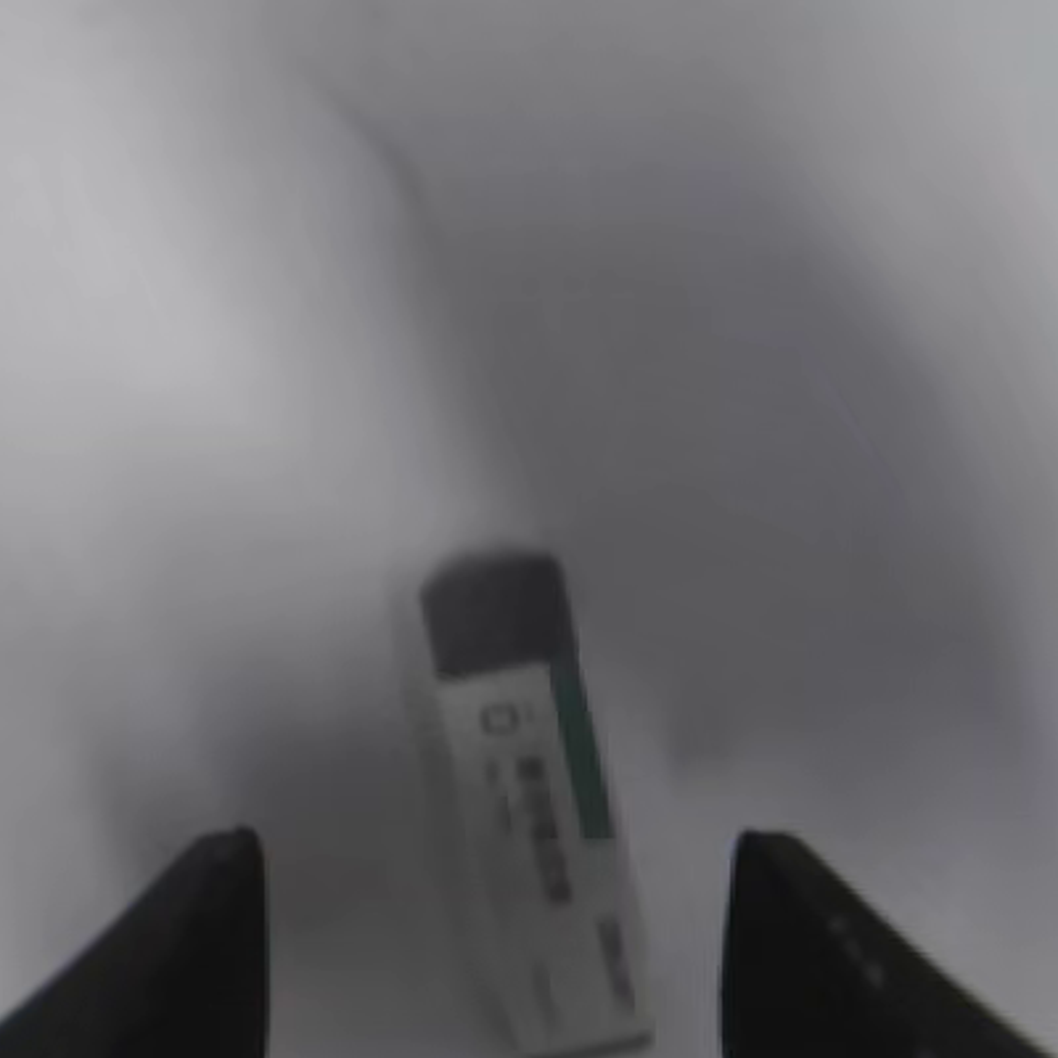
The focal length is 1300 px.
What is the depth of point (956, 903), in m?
0.16
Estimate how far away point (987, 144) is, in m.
0.13
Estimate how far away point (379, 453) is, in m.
0.14
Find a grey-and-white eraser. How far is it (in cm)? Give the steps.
Location: (556, 916)
Edges: (473, 559), (587, 1054)
Apparent span = sqrt((587 - 473)^2 + (1054 - 559)^2) = 508 px
Physical span: about 5.8 cm
Depth = focal length * physical span / apparent span = 1300 * 5.8 / 508 = 14.8 cm
